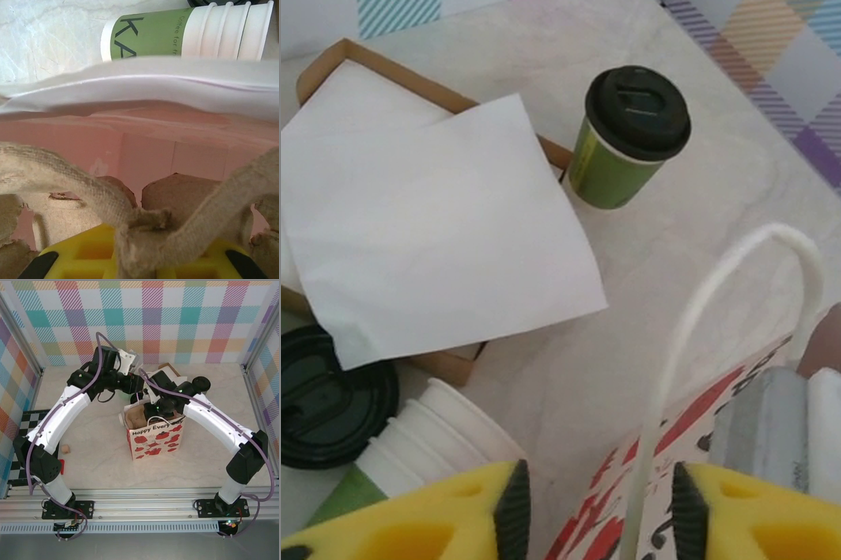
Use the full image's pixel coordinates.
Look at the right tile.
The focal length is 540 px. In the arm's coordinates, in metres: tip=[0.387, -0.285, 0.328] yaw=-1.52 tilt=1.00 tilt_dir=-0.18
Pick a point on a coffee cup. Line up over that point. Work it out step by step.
Coffee cup: pixel (631, 137)
Spot straight below the gripper: (444, 558)
Error right in the picture: about 0.089 m
Error up in the picture: about 0.280 m
Picture right, in the arm's axes = (cos(yaw), sin(yaw)) = (cos(-1.52), sin(-1.52)) = (0.051, -0.999)
Picture up, in the arm's axes = (-sin(yaw), cos(yaw)) = (0.999, 0.051)
Move = error right * picture right + error up * picture up = 0.089 * (0.051, -0.999) + 0.280 * (0.999, 0.051) = (0.284, -0.075) m
Goal = tip + move = (0.387, -0.285) + (0.284, -0.075) = (0.671, -0.360) m
Distance to move = sqrt(0.284^2 + (-0.075)^2) = 0.294 m
Already lined up (within 0.02 m)? 0.294 >= 0.02, so no
